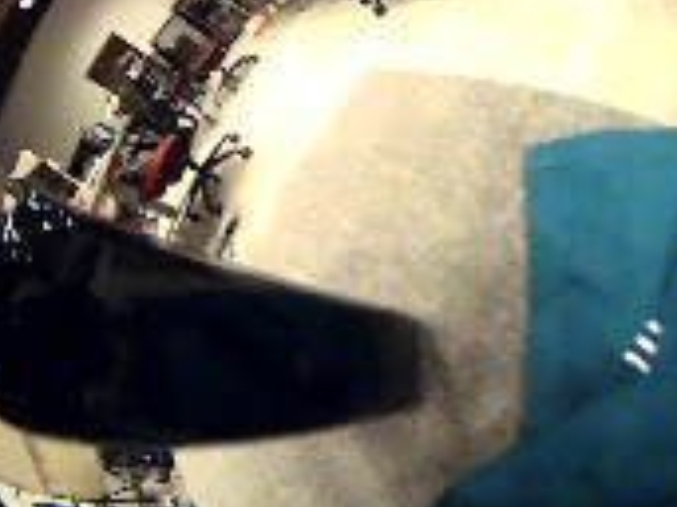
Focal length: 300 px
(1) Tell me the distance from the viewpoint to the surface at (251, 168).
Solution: 168.9 centimeters
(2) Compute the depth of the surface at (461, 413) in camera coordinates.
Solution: 10.8 centimeters
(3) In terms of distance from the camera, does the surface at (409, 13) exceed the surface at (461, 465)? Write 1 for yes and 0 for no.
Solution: 1
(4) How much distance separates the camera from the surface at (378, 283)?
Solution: 15.8 centimeters
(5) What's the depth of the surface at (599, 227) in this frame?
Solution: 8.2 centimeters
